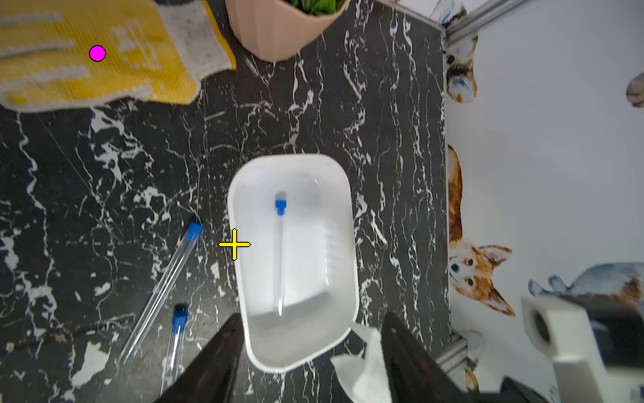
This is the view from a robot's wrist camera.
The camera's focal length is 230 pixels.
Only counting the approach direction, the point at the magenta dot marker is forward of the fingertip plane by 7.9 inches.
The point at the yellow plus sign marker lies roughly 6.8 inches from the fingertips.
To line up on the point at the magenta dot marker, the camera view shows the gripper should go up.
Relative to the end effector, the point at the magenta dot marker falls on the left.
